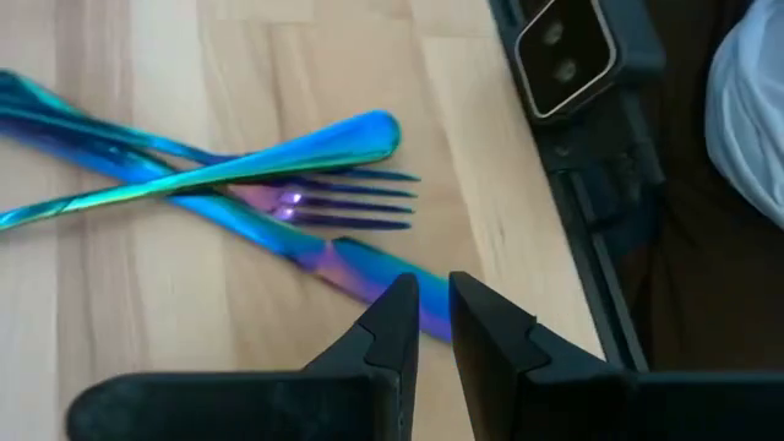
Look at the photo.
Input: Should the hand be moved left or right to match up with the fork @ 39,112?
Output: Pretty sure it's left.
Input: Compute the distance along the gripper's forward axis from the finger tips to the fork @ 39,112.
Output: That'd be 35 mm.
